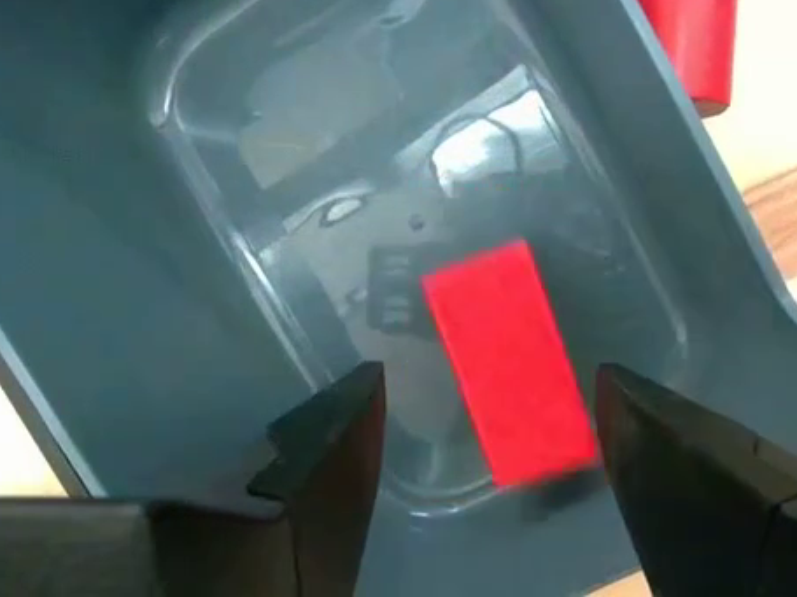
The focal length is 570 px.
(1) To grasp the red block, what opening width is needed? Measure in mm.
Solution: 29 mm
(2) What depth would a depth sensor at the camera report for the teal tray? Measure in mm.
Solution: 143 mm
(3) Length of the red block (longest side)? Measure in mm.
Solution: 62 mm
